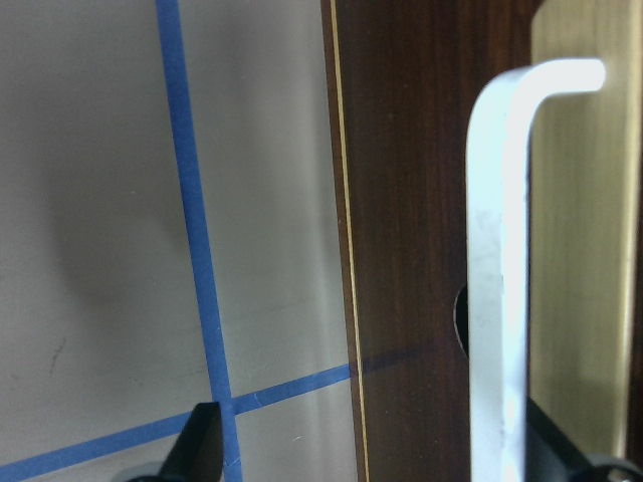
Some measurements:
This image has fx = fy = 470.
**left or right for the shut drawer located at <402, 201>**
Right

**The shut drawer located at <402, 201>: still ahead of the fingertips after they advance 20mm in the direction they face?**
Yes

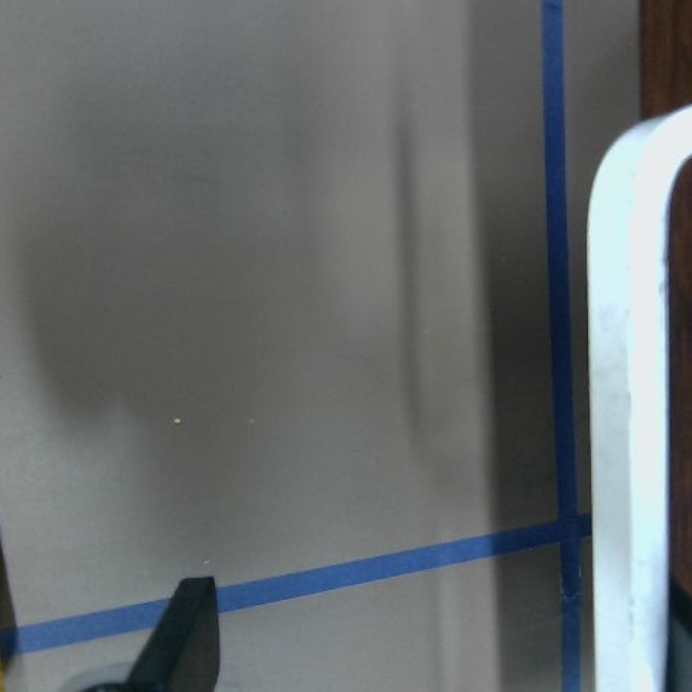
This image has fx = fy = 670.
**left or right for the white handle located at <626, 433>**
Right

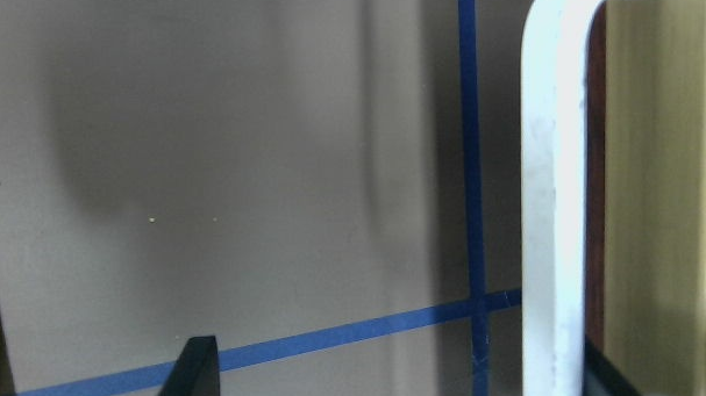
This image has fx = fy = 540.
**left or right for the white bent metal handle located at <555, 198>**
Right

